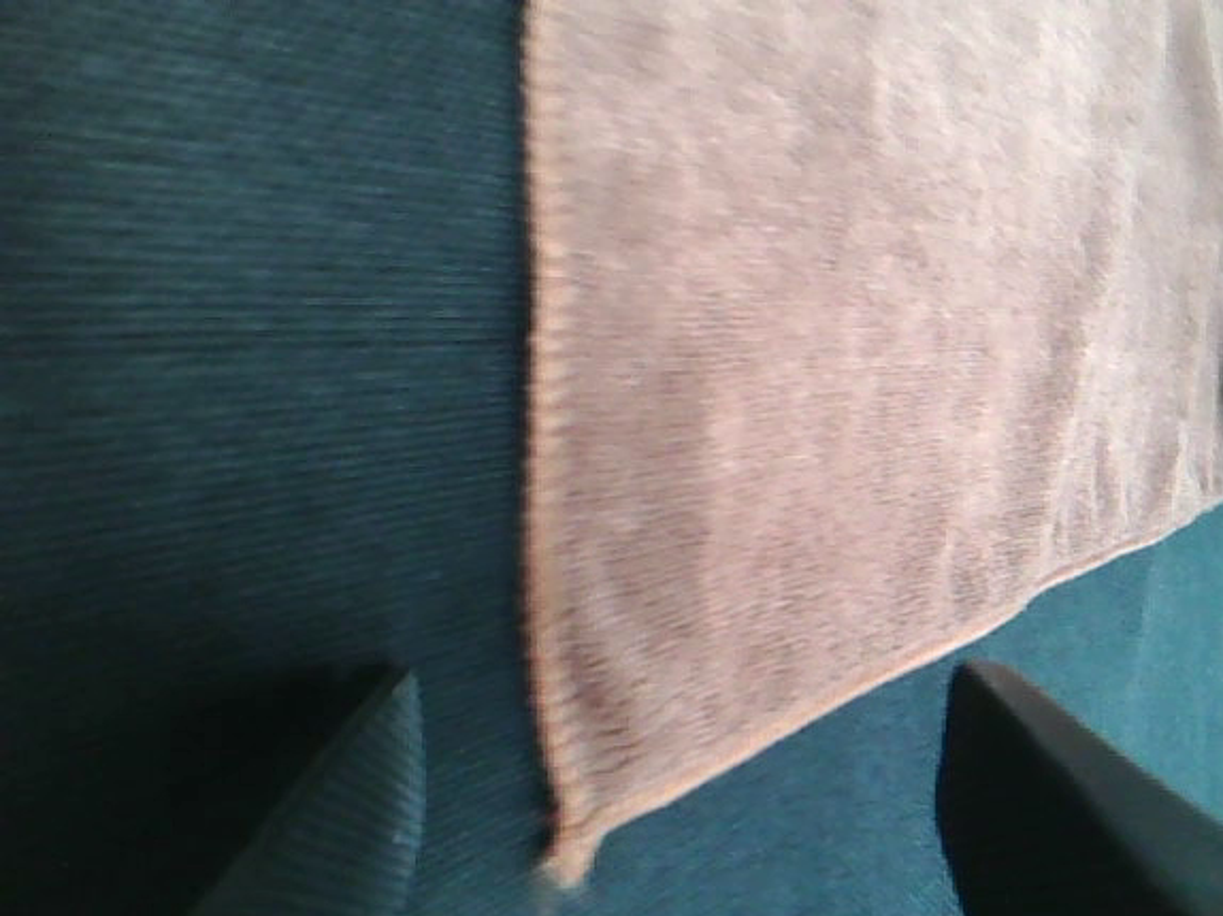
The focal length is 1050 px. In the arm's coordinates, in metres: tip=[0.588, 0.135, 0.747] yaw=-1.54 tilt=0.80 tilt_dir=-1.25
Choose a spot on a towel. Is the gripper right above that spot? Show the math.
Towel: pixel (853, 363)
Where the gripper would land: (536, 680)
Offset right in the picture ≈ 0.077 m
Offset up in the picture ≈ 0.039 m
Picture right, in the arm's axes = (cos(yaw), sin(yaw)) = (cos(-1.54), sin(-1.54)) = (0.031, -1.000)
Picture up, in the arm's axes = (-sin(yaw), cos(yaw)) = (1.000, 0.031)
Move = offset right × picture right + offset up × picture up = 0.077 × (0.031, -1.000) + 0.039 × (1.000, 0.031) = (0.041, -0.076) m
Goal = tip + move = (0.588, 0.135) + (0.041, -0.076) = (0.629, 0.059) m
Length of the move = √(0.041² + (-0.076)²) = 0.086 m
Lined up (within 0.02 m)? 0.086 ≥ 0.02, so no
